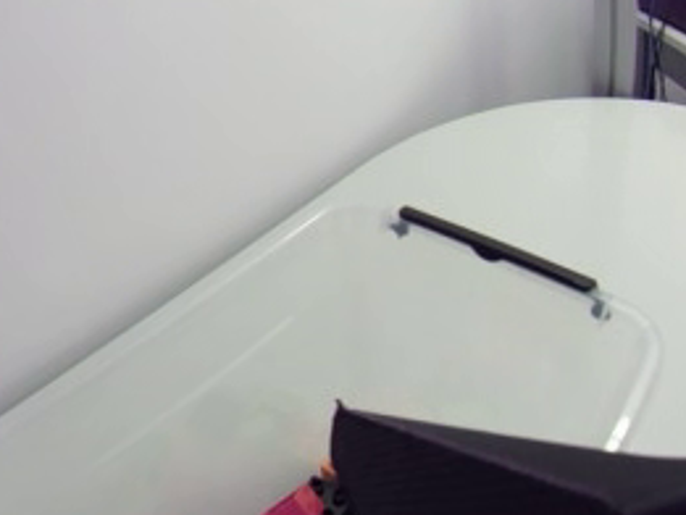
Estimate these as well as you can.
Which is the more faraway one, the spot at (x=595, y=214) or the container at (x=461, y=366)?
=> spot at (x=595, y=214)
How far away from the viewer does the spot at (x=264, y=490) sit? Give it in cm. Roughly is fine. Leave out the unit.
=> 33
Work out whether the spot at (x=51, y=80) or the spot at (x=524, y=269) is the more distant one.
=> spot at (x=51, y=80)
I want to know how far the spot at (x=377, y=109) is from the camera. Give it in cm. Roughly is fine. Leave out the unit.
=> 75
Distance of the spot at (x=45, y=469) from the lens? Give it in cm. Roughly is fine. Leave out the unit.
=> 21
